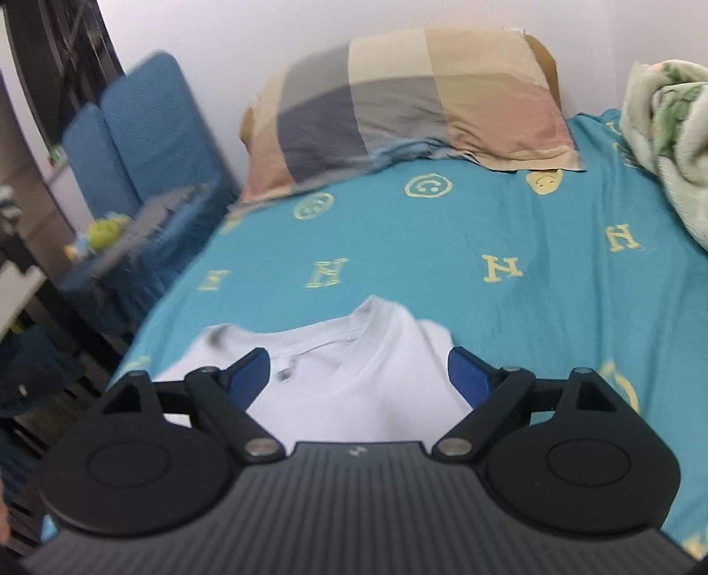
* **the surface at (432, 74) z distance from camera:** 0.56 metres.
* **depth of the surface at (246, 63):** 0.78 metres.
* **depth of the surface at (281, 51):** 0.75 metres.
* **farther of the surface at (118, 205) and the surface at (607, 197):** The surface at (118, 205).
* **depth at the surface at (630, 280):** 0.25 metres.
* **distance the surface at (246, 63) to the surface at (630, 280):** 1.02 metres.
